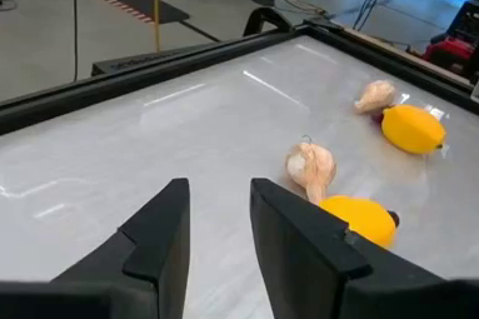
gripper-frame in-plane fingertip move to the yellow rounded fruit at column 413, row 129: 24.6 centimeters to the right, 9.4 centimeters down.
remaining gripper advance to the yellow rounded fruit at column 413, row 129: 32.8 centimeters.
